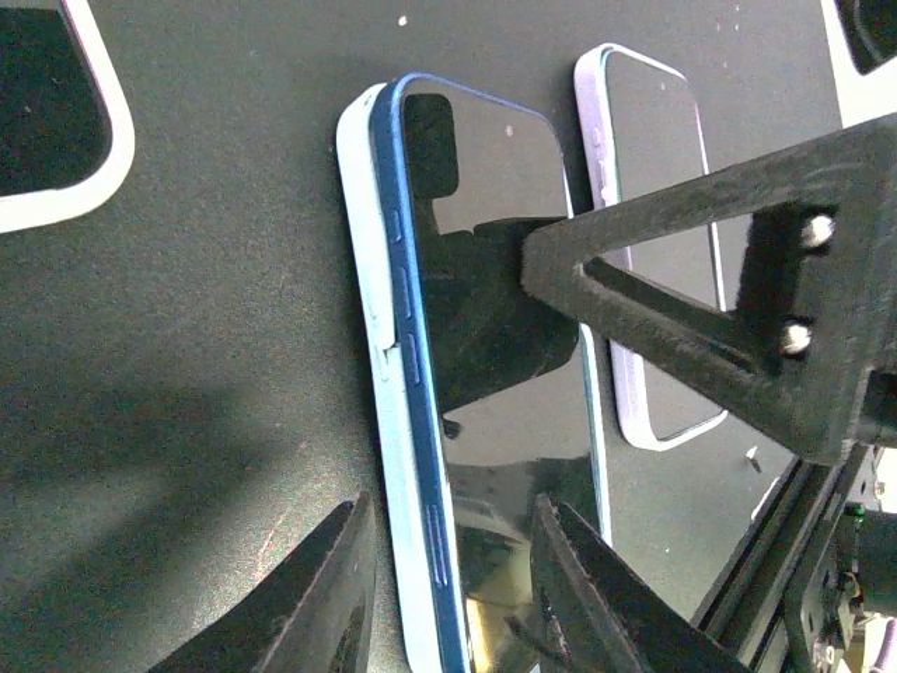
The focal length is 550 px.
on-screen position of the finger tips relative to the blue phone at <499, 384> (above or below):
below
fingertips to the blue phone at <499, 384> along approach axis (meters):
0.047
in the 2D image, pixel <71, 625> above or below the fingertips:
below
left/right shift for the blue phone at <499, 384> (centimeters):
right: 1.1
